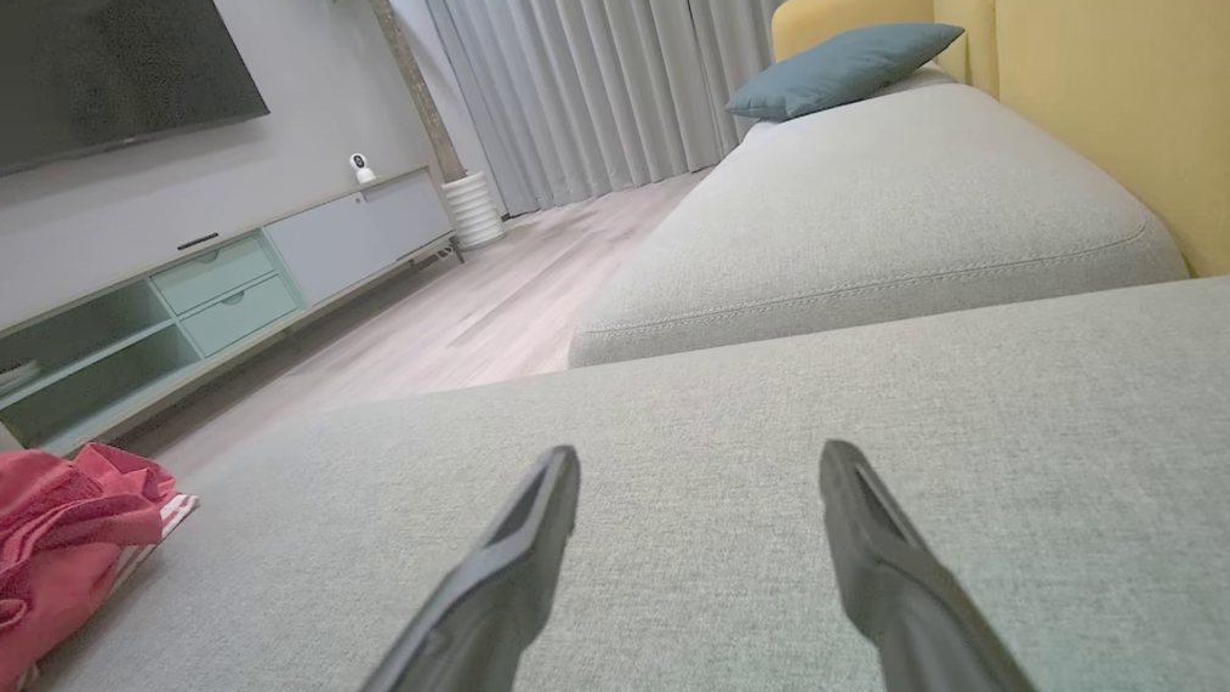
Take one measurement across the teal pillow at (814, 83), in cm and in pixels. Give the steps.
Real size ≈ 53.1 cm
Endpoints: (743, 116), (942, 24)
Apparent size = √((942 − 743)² + (116 − 24)²) = 219 px
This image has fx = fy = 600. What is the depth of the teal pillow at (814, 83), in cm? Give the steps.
Distance = focal length × real size ÷ apparent size = 600 × 53.1 ÷ 219 = 145.5 cm
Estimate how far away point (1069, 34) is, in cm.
73.5
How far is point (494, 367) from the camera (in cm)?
158.8
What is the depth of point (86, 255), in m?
1.93
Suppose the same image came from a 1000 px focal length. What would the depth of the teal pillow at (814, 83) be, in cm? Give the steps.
Distance = focal length × real size ÷ apparent size = 1000 × 53.1 ÷ 219 = 242.5 cm
